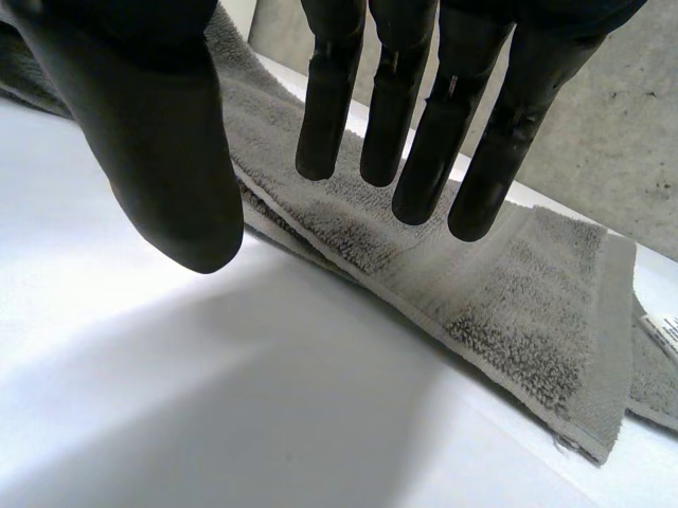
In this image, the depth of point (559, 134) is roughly 0.583 meters.
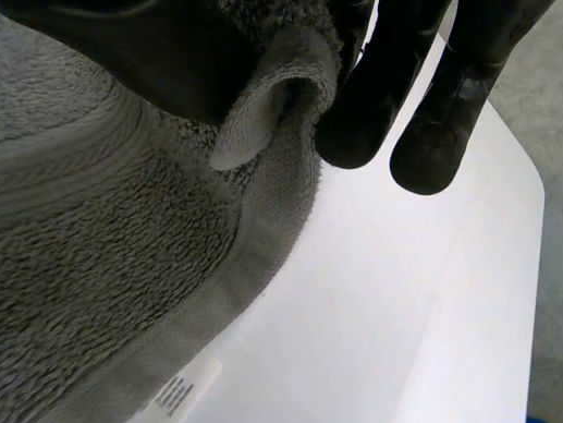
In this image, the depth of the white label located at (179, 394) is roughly 0.173 meters.
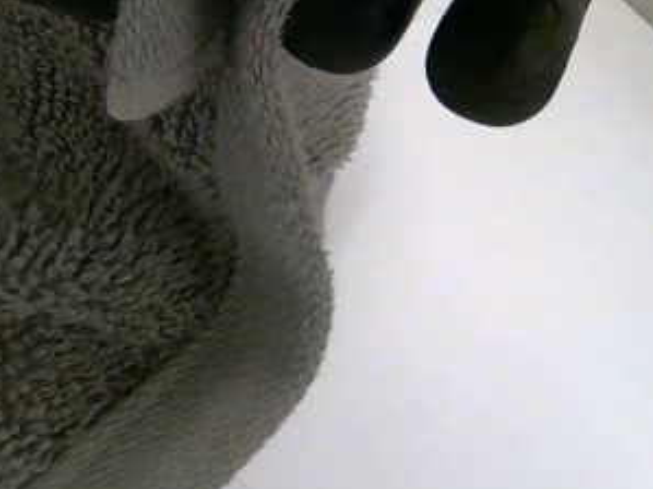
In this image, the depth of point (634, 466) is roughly 0.265 meters.
